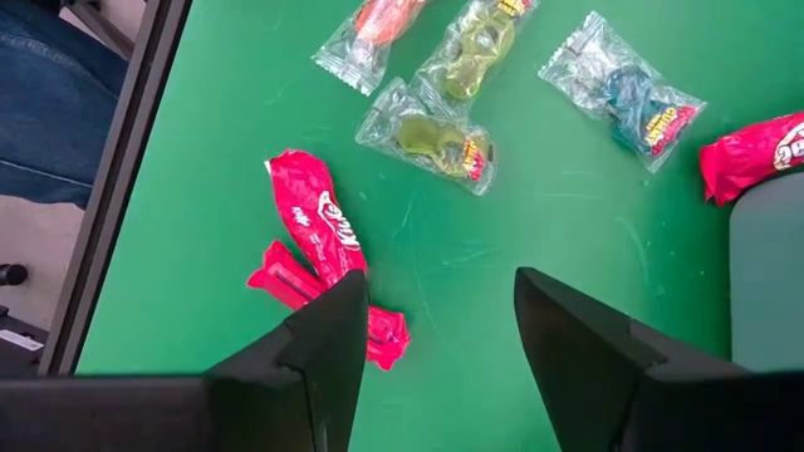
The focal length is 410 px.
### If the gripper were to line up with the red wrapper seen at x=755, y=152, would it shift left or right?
right

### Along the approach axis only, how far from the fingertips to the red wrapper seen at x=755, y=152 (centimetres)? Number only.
8.8

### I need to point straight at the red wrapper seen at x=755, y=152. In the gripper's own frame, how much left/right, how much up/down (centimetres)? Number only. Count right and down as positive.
[15.1, -2.2]

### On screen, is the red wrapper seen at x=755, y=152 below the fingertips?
no

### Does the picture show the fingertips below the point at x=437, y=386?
no

